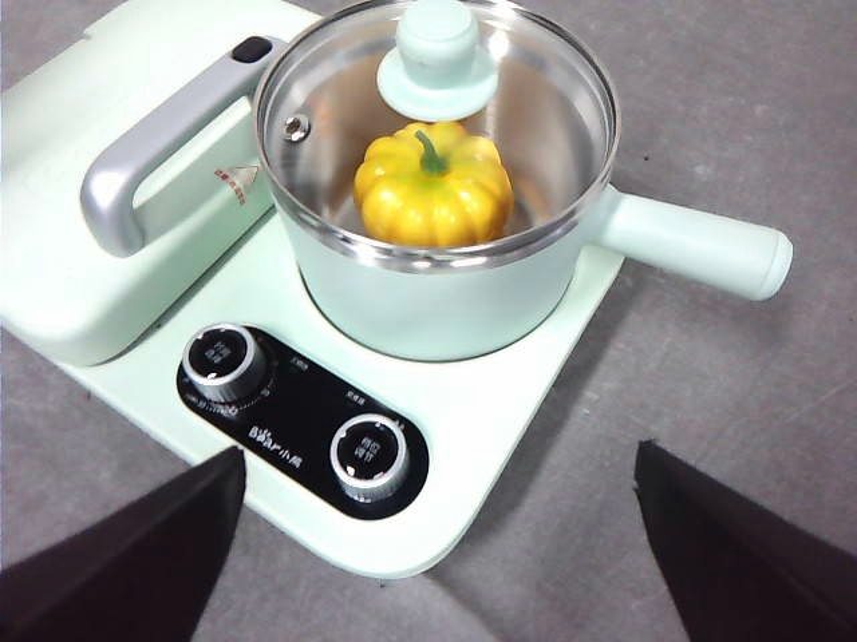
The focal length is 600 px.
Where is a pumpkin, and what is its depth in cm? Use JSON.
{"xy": [434, 186], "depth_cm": 29.1}
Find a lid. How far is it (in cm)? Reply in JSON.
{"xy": [437, 60], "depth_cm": 22.4}
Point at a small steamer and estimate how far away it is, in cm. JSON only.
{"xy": [442, 288], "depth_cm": 24.1}
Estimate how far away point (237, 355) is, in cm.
27.9
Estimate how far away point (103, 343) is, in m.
0.288
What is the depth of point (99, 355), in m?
0.292
